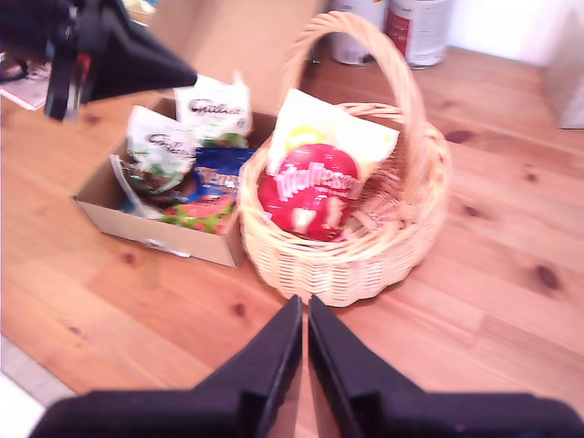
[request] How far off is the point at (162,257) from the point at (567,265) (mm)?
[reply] 463 mm.
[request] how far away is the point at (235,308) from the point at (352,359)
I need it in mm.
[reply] 379 mm.
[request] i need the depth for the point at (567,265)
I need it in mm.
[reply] 456 mm.
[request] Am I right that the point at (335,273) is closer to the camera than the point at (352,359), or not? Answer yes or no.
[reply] No.
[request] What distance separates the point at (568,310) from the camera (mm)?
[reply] 424 mm.
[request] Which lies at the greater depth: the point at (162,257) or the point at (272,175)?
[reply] The point at (162,257).
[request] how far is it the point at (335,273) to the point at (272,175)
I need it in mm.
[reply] 121 mm.
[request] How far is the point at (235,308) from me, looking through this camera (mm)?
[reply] 454 mm.
